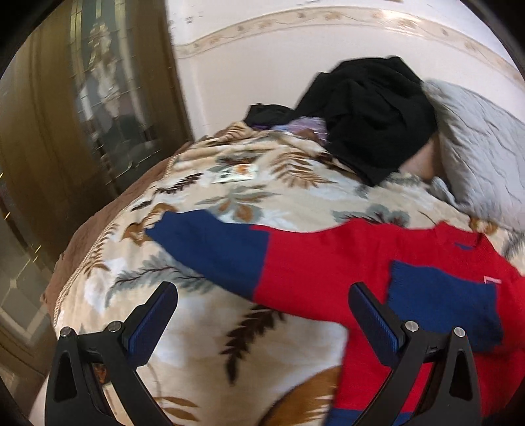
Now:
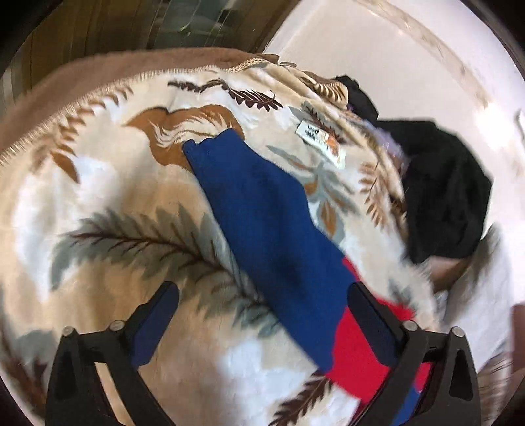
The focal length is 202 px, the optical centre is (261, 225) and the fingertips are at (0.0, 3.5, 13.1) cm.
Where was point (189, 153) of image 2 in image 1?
[150, 234]
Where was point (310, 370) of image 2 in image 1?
[247, 305]
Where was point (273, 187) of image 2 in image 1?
[191, 222]
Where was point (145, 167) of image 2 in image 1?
[134, 251]
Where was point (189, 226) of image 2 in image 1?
[155, 260]
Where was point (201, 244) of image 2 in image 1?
[161, 263]
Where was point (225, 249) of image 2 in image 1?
[172, 260]
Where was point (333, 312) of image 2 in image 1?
[255, 264]
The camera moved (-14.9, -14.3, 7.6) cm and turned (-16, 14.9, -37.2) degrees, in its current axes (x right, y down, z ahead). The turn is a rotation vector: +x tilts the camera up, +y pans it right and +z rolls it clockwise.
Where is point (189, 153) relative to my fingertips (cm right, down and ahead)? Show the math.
Match in image 1: (150, 234)
Lens distortion: too large to triangulate
Depth by eye ~ 16.7 cm
Right of the camera ~ -6.5 cm
Down from the camera ~ -6.6 cm
Offset = (right, down, depth) - fingertips = (-6.5, -6.6, 16.7) - (0.0, 3.5, 13.1) = (-6.5, -10.1, 3.6) cm
Between the fingers? no
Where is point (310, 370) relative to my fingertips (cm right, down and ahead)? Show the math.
Match in image 1: (247, 305)
Lens distortion: too large to triangulate
Depth by eye ~ 14.5 cm
Right of the camera ~ 4.5 cm
Down from the camera ~ 13.2 cm
Offset = (right, down, depth) - fingertips = (4.5, 13.2, 14.5) - (0.0, 3.5, 13.1) = (4.5, 9.7, 1.4) cm
Between the fingers? no
